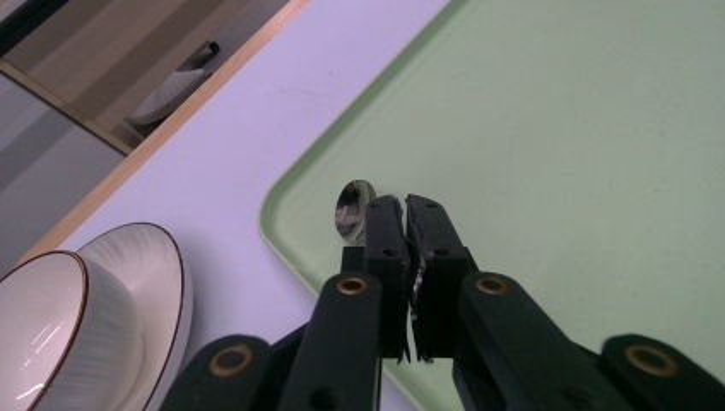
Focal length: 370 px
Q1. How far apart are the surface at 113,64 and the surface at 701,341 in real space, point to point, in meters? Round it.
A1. It's about 1.43 m.

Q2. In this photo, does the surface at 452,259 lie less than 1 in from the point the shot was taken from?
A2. No

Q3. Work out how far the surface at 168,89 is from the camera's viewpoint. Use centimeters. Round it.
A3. It's about 164 cm away.

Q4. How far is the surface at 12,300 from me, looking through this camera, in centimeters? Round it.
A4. It's about 22 cm away.

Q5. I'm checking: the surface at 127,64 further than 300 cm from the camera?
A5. No

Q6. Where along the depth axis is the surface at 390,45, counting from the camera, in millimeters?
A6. 313 mm from the camera.

